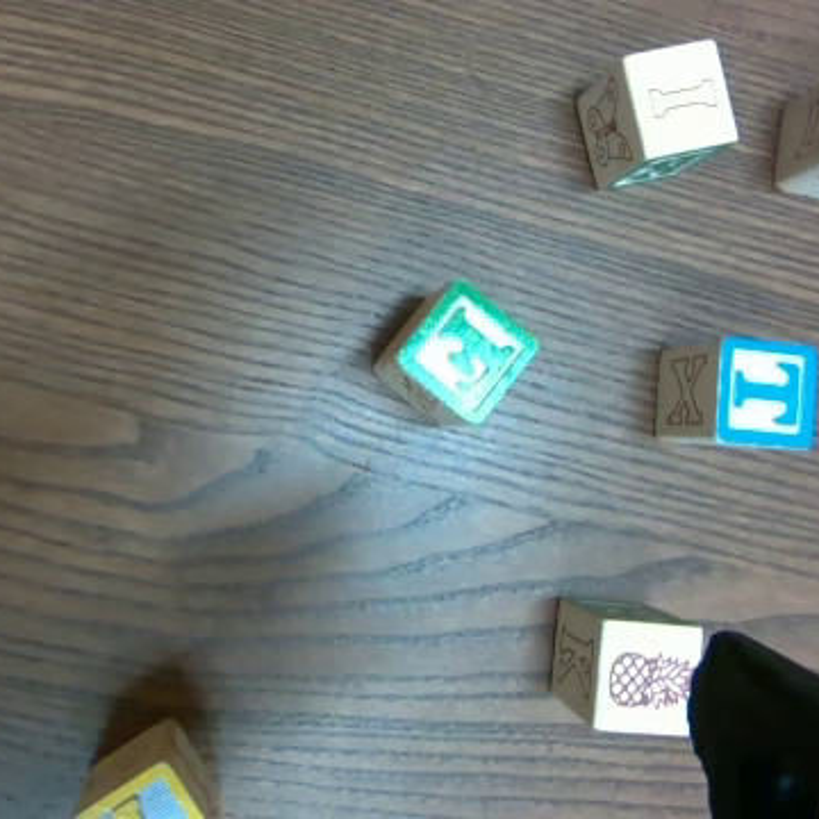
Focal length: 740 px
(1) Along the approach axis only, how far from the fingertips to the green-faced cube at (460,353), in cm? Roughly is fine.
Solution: 12
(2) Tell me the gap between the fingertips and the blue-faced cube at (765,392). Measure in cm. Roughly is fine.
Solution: 18
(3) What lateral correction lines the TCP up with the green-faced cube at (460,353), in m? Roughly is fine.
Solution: 0.04 to the right
